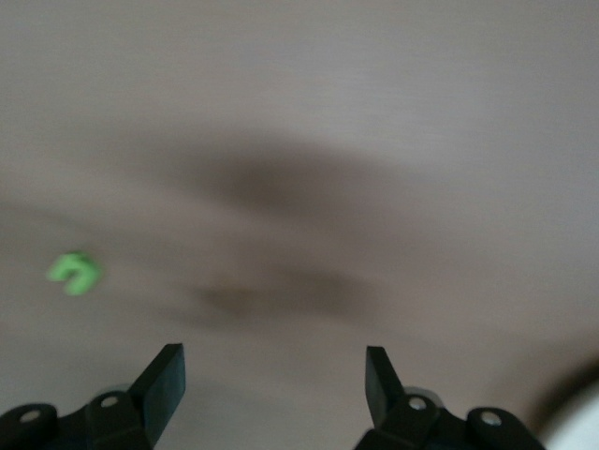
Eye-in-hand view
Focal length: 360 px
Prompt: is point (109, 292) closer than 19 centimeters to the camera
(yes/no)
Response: No

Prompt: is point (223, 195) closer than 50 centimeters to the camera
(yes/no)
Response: Yes

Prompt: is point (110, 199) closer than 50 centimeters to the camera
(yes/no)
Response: Yes

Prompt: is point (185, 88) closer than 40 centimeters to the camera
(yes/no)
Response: Yes

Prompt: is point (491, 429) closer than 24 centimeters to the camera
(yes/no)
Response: Yes

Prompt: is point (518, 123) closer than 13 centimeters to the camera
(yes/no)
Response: No

